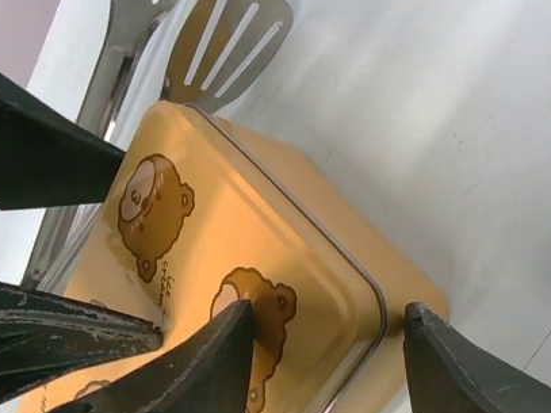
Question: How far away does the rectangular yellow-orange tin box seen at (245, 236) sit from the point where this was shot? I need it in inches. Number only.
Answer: 6.3

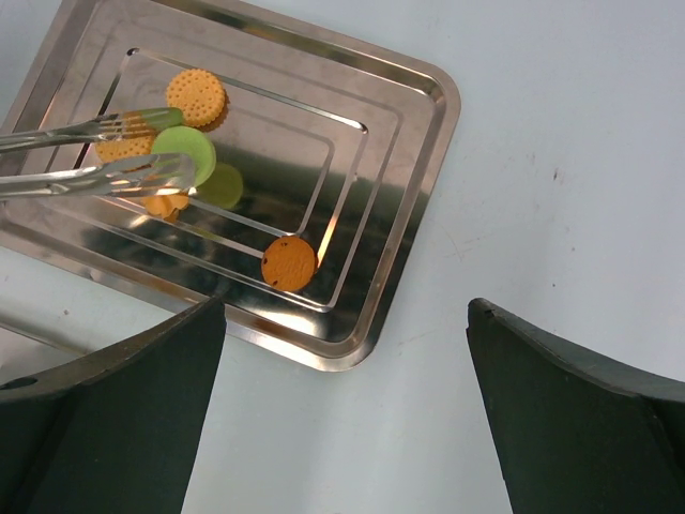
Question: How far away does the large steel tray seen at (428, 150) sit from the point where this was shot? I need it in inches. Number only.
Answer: 13.3

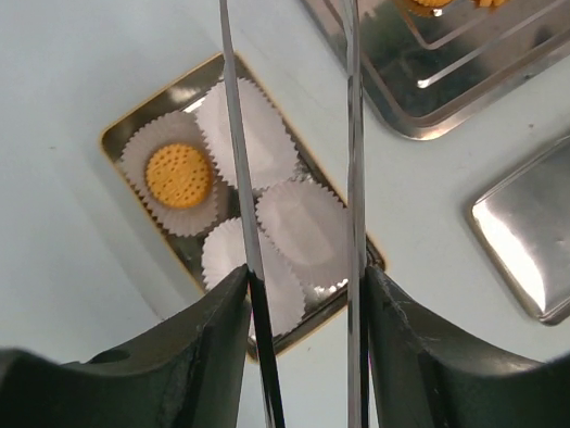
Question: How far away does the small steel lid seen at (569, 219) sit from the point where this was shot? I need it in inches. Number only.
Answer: 13.1

